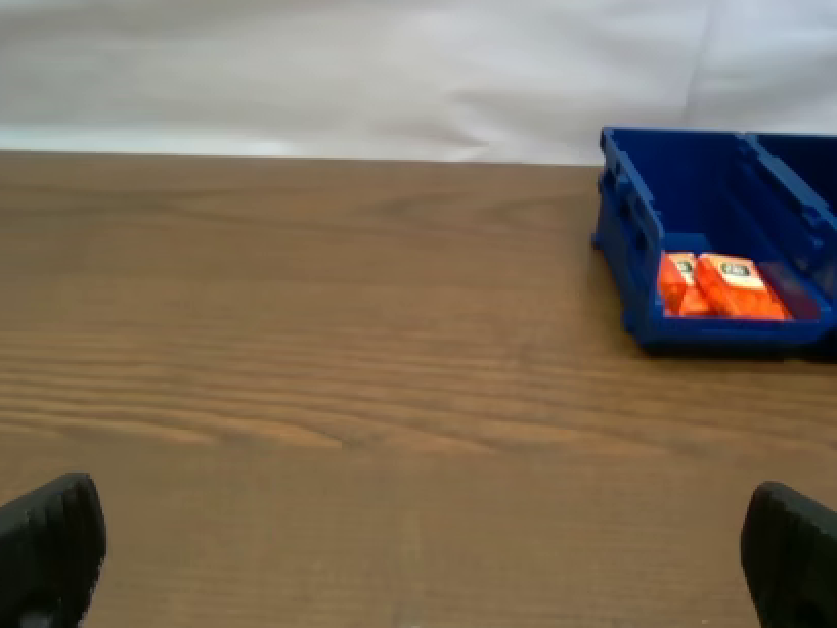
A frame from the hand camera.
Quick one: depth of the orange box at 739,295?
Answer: 37.6 cm
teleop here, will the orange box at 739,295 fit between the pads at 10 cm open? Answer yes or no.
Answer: yes
